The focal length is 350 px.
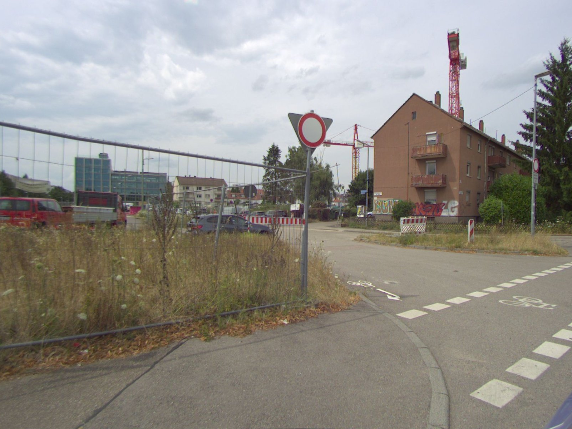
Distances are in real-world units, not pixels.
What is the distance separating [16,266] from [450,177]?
3522 centimetres

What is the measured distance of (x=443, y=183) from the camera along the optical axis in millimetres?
32888

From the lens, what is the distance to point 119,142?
11.6 ft

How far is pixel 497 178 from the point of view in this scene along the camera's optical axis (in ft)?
112

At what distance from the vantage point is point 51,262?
3518 millimetres

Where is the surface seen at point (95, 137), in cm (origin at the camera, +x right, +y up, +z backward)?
(-181, 71, -346)

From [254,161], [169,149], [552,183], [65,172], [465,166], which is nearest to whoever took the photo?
[65,172]

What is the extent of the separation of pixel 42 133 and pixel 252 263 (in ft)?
12.2

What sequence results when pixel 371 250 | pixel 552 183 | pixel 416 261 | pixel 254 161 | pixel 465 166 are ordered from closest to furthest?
pixel 254 161 < pixel 416 261 < pixel 371 250 < pixel 465 166 < pixel 552 183

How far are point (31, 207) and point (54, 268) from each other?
1758cm

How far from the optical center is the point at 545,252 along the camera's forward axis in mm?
12816

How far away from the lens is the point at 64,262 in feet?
11.5

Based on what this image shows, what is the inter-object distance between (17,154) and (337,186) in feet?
196

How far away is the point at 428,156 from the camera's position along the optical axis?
113 feet

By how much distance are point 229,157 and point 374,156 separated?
36509 millimetres

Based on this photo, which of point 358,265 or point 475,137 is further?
point 475,137

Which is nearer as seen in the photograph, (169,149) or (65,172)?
(65,172)

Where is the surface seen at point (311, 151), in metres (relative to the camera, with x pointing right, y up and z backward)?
(4.58, 10.49, -61.51)

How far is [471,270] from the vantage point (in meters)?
9.28

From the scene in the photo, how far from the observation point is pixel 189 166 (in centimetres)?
396

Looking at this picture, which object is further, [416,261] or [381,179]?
[381,179]

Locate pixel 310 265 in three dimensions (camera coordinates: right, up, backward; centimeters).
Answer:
(51, -100, -730)

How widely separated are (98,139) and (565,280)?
30.7 feet
